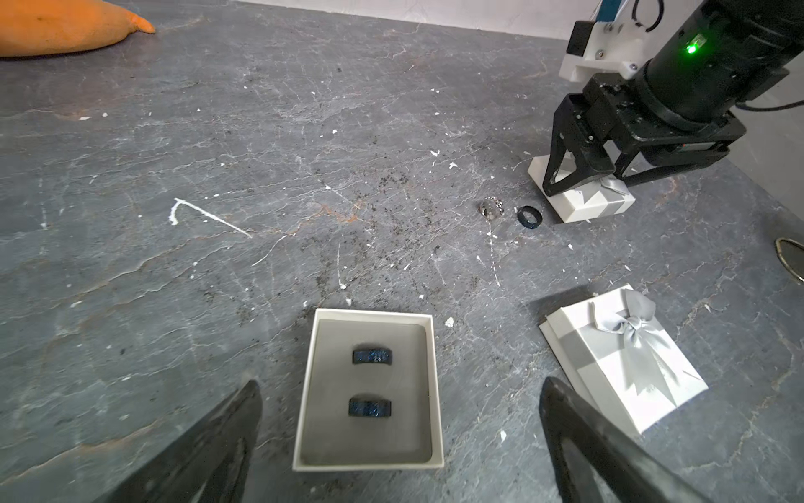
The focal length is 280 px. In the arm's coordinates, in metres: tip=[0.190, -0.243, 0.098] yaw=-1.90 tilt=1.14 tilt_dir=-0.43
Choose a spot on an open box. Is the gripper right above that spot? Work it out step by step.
Open box: at (310, 392)
Spot straight below the gripper: (368, 430)
Offset right in the picture ~ -0.037 m
Offset up in the picture ~ 0.018 m
Picture right, in the arm's axes = (cos(yaw), sin(yaw)) = (cos(-1.90), sin(-1.90)) = (-0.323, -0.946)
Picture up, in the arm's axes = (-sin(yaw), cos(yaw)) = (0.946, -0.323)
Move = offset right * picture right + offset up * picture up = -0.037 * (-0.323, -0.946) + 0.018 * (0.946, -0.323) = (0.029, 0.029) m
Goal = tip + move = (0.190, -0.243) + (0.029, 0.029) = (0.219, -0.214) m
Distance to move = sqrt(0.029**2 + 0.029**2) = 0.041 m
Lined up (within 0.02 m)? 0.041 >= 0.02, so no
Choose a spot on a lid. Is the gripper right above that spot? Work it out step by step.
Lid: at (583, 207)
Spot straight below the gripper: (368, 430)
Offset right in the picture ~ 0.185 m
Offset up in the picture ~ 0.164 m
Picture right, in the arm's axes = (cos(yaw), sin(yaw)) = (cos(-1.90), sin(-1.90)) = (-0.323, -0.946)
Picture up, in the arm's axes = (-sin(yaw), cos(yaw)) = (0.946, -0.323)
Move = offset right * picture right + offset up * picture up = 0.185 * (-0.323, -0.946) + 0.164 * (0.946, -0.323) = (0.095, -0.228) m
Goal = tip + move = (0.190, -0.243) + (0.095, -0.228) = (0.285, -0.471) m
Distance to move = sqrt(0.095**2 + (-0.228)**2) = 0.247 m
Lined up (within 0.02 m)? 0.247 >= 0.02, so no
